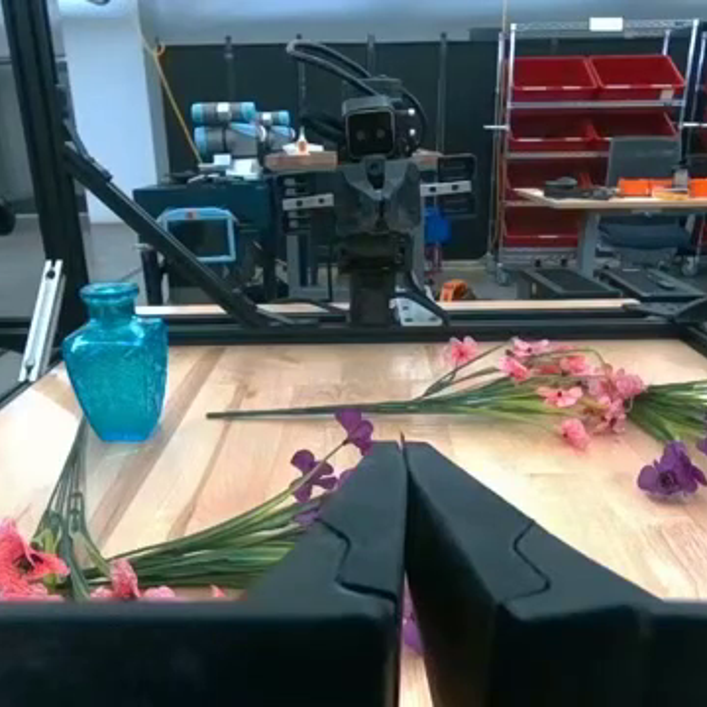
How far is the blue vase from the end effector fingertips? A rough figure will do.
430 mm
